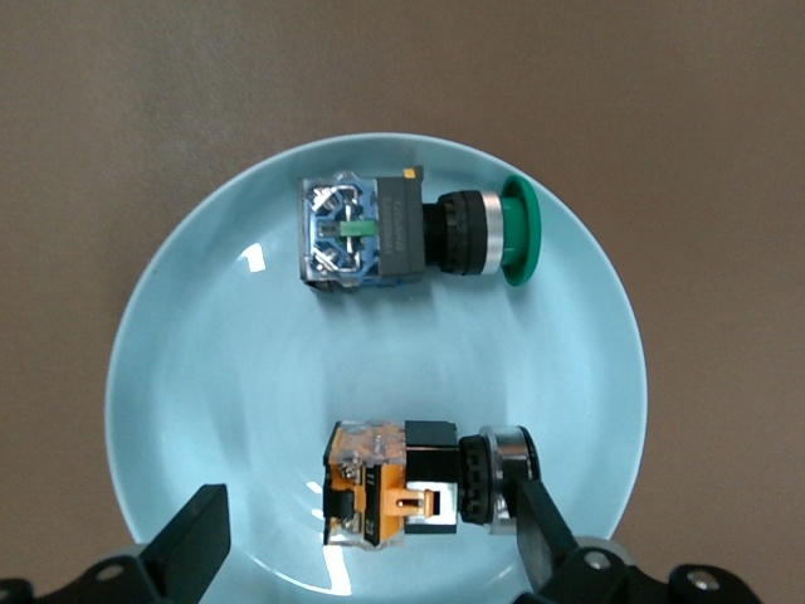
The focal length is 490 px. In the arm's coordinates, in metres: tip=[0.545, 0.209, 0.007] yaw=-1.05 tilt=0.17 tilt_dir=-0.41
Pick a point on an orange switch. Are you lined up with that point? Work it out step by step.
Orange switch: at (403, 497)
Spot straight below the gripper: (375, 491)
Gap right in the picture ≈ 0.007 m
Gap up in the picture ≈ 0.004 m
Picture right, in the arm's axes = (cos(yaw), sin(yaw)) = (cos(-1.05), sin(-1.05)) = (0.498, -0.867)
Picture up, in the arm's axes = (-sin(yaw), cos(yaw)) = (0.867, 0.498)
Move = gap right × picture right + gap up × picture up = 0.007 × (0.498, -0.867) + 0.004 × (0.867, 0.498) = (0.007, -0.004) m
Target = tip + move = (0.545, 0.209) + (0.007, -0.004) = (0.552, 0.205) m
Length of the move = √(0.007² + (-0.004)²) = 0.008 m
Lined up (within 0.02 m)? 0.008 < 0.02, so yes
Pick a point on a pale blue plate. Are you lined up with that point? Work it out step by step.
Pale blue plate: at (189, 415)
Spot straight below the gripper: (375, 491)
Gap right in the picture ≈ -0.064 m
Gap up in the picture ≈ 0.025 m
Picture right, in the arm's axes = (cos(yaw), sin(yaw)) = (cos(-1.05), sin(-1.05)) = (0.498, -0.867)
Picture up, in the arm's axes = (-sin(yaw), cos(yaw)) = (0.867, 0.498)
Move = gap right × picture right + gap up × picture up = -0.064 × (0.498, -0.867) + 0.025 × (0.867, 0.498) = (-0.010, 0.068) m
Target = tip + move = (0.545, 0.209) + (-0.010, 0.068) = (0.535, 0.277) m
Length of the move = √((-0.010)² + 0.068²) = 0.069 m
Lined up (within 0.02 m)? 0.069 ≥ 0.02, so no
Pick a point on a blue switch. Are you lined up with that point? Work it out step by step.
Blue switch: at (390, 233)
Spot straight below the gripper: (375, 491)
Gap right in the picture ≈ 0.005 m
Gap up in the picture ≈ 0.086 m
Picture right, in the arm's axes = (cos(yaw), sin(yaw)) = (cos(-1.05), sin(-1.05)) = (0.498, -0.867)
Picture up, in the arm's axes = (-sin(yaw), cos(yaw)) = (0.867, 0.498)
Move = gap right × picture right + gap up × picture up = 0.005 × (0.498, -0.867) + 0.086 × (0.867, 0.498) = (0.077, 0.038) m
Target = tip + move = (0.545, 0.209) + (0.077, 0.038) = (0.622, 0.247) m
Length of the move = √(0.077² + 0.038²) = 0.086 m
Lined up (within 0.02 m)? 0.086 ≥ 0.02, so no
